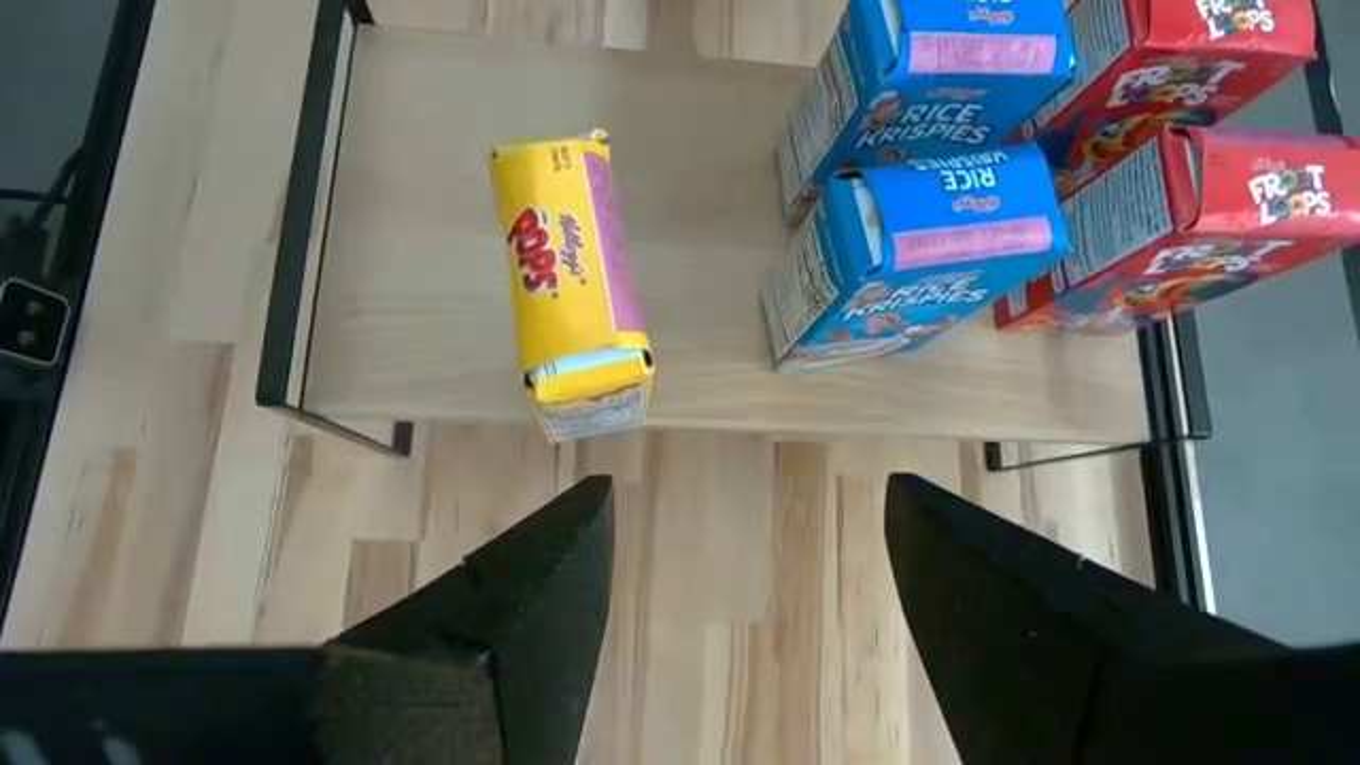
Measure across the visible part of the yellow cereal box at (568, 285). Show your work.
Physical size ≈ 3.2 cm
Endpoints: (514, 295), (627, 276)
Size in the image = √((627 - 514)² + (295 - 276)²) = 115 px
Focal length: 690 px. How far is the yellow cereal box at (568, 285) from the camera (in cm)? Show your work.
Depth = focal length · physical size / size in the image = 690 · 3.2 / 115 = 19.2 cm
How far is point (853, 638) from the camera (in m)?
0.448
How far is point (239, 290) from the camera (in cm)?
44.8
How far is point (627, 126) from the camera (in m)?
0.345
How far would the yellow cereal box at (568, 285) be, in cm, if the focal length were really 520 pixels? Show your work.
Depth = focal length · physical size / size in the image = 520 · 3.2 / 115 = 14.5 cm
